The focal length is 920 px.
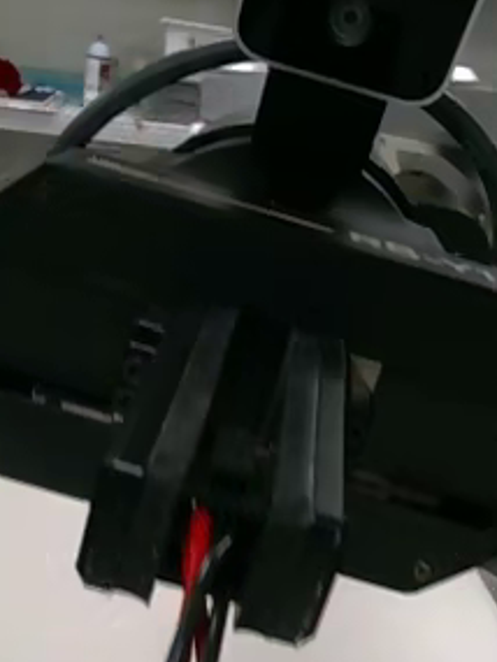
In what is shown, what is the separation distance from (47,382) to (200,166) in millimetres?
59

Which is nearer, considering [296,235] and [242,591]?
[242,591]

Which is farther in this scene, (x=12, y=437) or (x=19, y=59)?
(x=19, y=59)

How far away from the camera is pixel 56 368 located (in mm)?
175

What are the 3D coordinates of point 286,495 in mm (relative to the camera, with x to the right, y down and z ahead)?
(5, 21, 114)

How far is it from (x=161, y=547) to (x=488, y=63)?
10.088 feet

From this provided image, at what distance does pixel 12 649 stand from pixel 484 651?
1.208 feet

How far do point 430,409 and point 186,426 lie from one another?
0.208ft

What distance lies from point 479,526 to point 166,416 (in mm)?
77

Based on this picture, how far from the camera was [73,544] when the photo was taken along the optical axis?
756mm

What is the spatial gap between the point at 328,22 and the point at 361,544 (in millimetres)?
99

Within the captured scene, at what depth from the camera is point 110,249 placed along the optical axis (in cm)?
16.6

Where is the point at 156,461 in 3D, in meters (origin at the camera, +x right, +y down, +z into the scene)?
(-0.012, 0.017, 0.114)

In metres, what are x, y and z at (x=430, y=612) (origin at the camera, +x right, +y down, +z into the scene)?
(0.154, 0.238, 0.751)

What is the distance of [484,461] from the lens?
0.17 m

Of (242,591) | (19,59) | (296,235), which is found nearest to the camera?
(242,591)

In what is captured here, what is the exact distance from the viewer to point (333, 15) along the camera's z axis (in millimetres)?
176

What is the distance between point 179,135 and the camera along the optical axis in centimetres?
251.9

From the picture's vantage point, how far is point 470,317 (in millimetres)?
163

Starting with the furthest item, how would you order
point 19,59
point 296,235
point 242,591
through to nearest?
point 19,59 > point 296,235 > point 242,591

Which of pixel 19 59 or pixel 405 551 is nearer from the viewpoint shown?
pixel 405 551

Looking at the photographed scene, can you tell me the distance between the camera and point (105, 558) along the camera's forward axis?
0.376ft

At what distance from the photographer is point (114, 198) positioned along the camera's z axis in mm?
163
